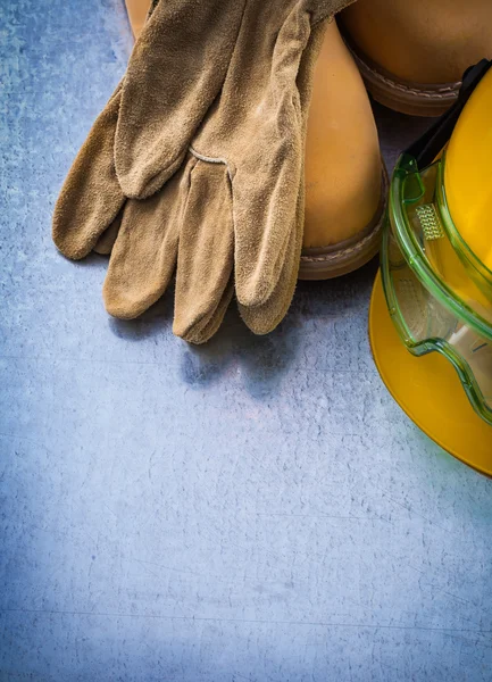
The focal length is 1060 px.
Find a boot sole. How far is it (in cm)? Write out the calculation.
Location: (403, 89)
Endpoints: (343, 39), (448, 108)
Span in the image = √((448 − 343)² + (108 − 39)²) = 126 px
True span ≈ 7.7 cm
Depth = focal length × true span / span in the image = 1060 × 7.7 / 126 = 64.8 cm
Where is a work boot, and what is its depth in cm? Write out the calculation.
Location: (340, 169)
Endpoints: (335, 24), (340, 274)
Span in the image = √((340 − 335)² + (274 − 24)²) = 250 px
True span ≈ 14.1 cm
Depth = focal length × true span / span in the image = 1060 × 14.1 / 250 = 59.8 cm
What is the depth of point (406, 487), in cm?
59.0
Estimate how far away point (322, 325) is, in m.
0.628
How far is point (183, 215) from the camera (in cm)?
59.8
